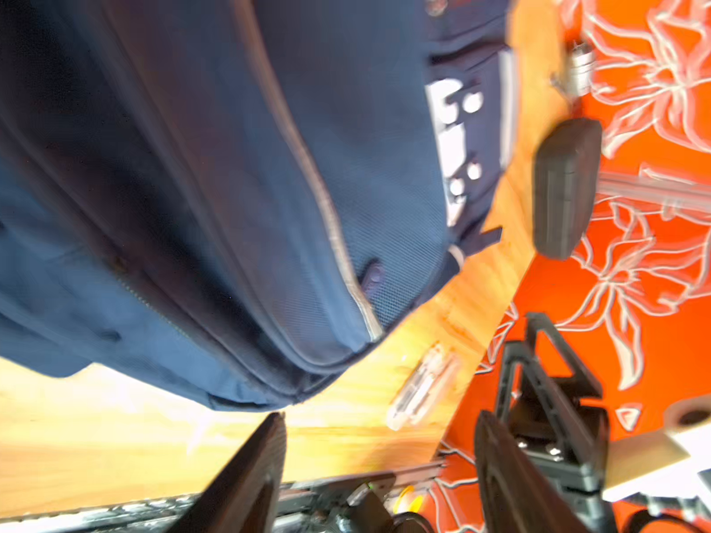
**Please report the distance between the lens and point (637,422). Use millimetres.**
523 millimetres

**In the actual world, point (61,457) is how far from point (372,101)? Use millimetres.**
299 millimetres

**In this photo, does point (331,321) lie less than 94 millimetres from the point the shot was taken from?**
No

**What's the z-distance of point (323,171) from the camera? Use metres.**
0.143 metres

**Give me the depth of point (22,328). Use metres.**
0.134 metres

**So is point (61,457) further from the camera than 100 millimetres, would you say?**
Yes

